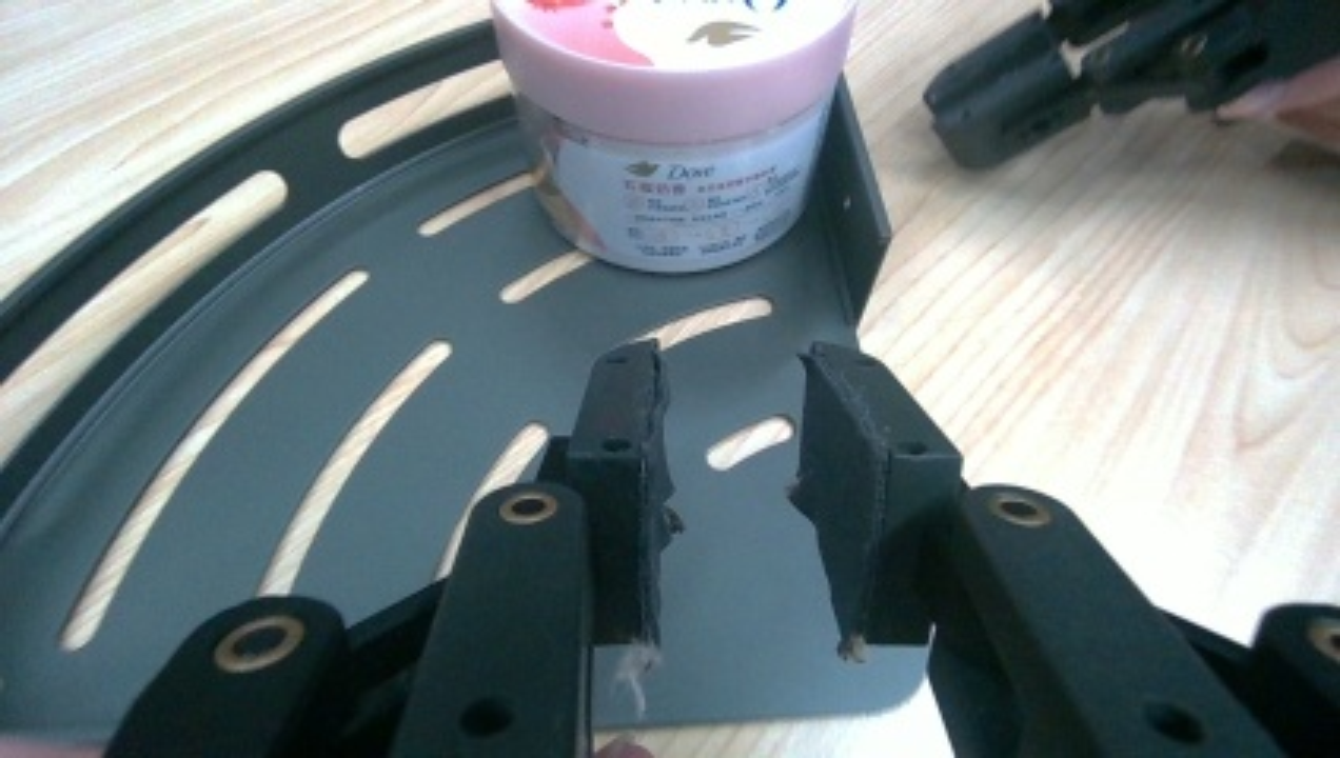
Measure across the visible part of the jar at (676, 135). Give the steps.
Real size ≈ 8.2 cm
Endpoints: (523, 135), (823, 135)
Apparent size = 823 − 523 = 300 px
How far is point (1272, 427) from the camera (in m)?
0.19
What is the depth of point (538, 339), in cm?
19.6
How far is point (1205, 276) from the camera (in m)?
0.21
